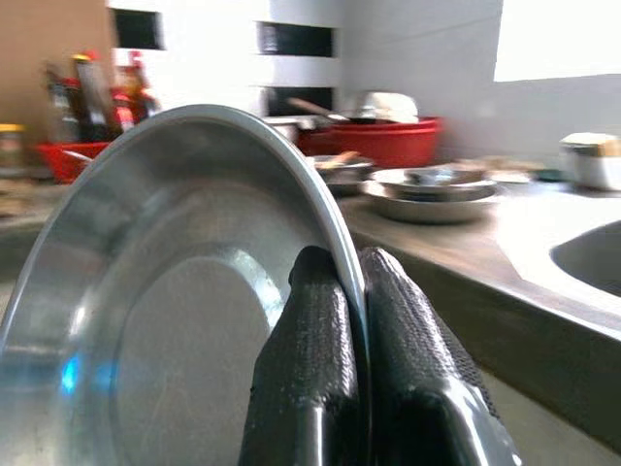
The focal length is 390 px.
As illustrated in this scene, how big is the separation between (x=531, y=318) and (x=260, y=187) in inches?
10.23

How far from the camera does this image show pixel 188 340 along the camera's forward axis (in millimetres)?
144

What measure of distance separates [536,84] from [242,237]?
90.1cm

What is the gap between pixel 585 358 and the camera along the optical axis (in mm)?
270

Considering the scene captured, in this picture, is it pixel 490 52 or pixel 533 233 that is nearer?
pixel 533 233

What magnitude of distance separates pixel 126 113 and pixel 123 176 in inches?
33.42

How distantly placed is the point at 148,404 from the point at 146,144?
9.8cm

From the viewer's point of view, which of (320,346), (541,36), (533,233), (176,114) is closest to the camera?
(320,346)

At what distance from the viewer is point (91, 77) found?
87.6 centimetres

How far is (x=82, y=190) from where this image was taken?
0.164 metres

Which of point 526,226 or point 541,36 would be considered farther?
point 541,36

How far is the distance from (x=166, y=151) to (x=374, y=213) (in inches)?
16.55

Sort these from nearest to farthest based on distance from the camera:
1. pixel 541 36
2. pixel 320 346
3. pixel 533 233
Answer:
1. pixel 320 346
2. pixel 533 233
3. pixel 541 36

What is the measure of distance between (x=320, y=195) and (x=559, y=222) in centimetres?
50.2

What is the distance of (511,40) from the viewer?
873 millimetres

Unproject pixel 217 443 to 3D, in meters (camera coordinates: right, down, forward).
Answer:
(-0.029, 0.068, 0.123)

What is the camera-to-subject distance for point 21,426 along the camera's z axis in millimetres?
152

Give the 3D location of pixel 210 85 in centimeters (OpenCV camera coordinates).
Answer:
(-29.4, -41.3, 115.2)

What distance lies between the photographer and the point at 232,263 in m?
0.143

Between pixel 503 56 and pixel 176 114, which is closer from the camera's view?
pixel 176 114

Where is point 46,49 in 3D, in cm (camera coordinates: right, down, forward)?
(-62.9, -42.1, 93.8)

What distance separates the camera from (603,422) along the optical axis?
0.272m

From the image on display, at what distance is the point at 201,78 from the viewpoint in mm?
1137
